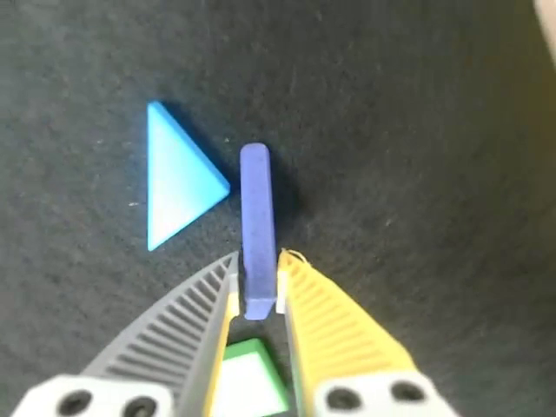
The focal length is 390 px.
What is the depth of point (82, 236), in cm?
13.5
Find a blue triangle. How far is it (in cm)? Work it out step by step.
Location: (186, 182)
Opposite edges: (148, 175), (222, 175)
Apparent size = 222 - 148 = 74 px
Actual size ≈ 2.2 cm
Depth = focal length * actual size / apparent size = 390 * 2.2 / 74 = 11.6 cm
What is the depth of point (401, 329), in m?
0.147
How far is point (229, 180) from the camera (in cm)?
12.6
